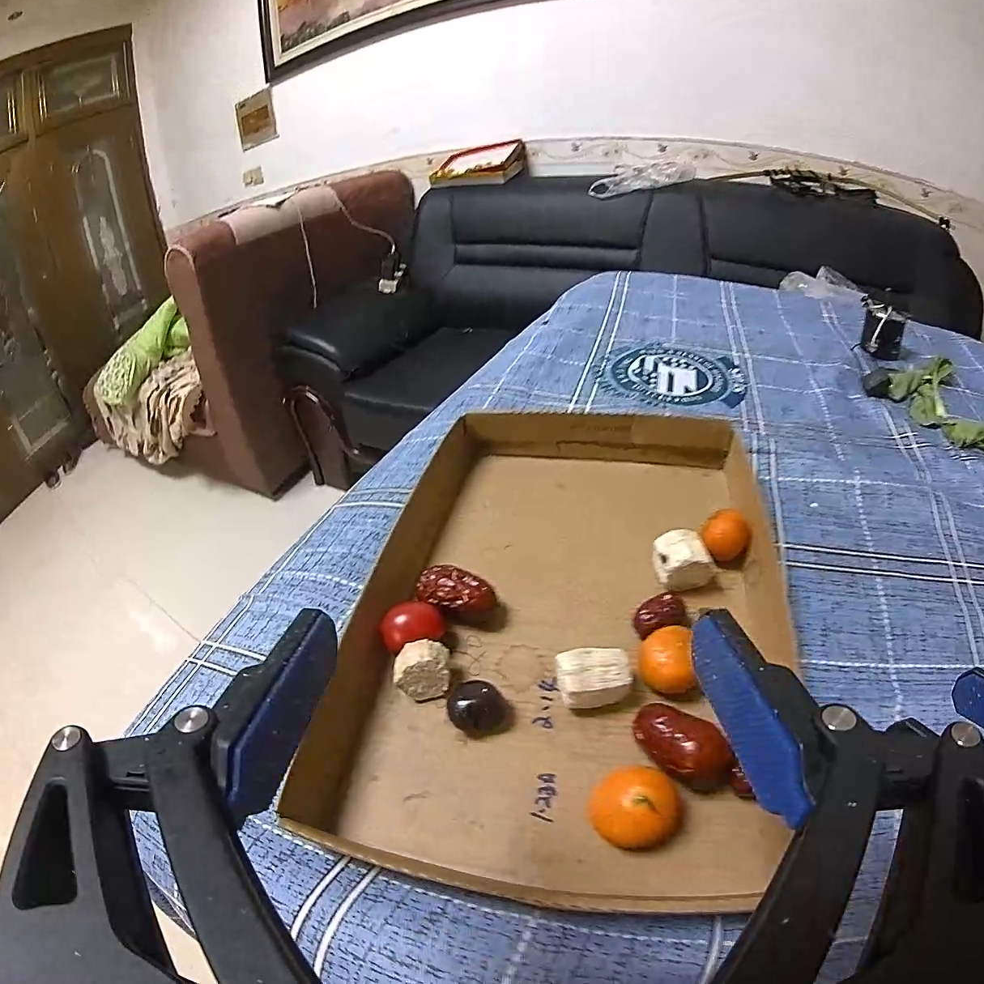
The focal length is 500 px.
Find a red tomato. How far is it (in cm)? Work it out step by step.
Pixel: (412, 619)
Edge pixels: (381, 634), (441, 614)
Size in the image = √((441 − 381)² + (634 − 614)²) = 63 px
Physical size ≈ 3.2 cm
Distance = focal length × physical size / size in the image = 500 × 3.2 / 63 = 25.4 cm
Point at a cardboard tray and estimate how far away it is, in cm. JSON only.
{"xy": [556, 506], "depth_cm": 33.3}
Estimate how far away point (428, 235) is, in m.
1.551
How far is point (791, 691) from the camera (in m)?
0.076
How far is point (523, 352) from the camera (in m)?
0.517
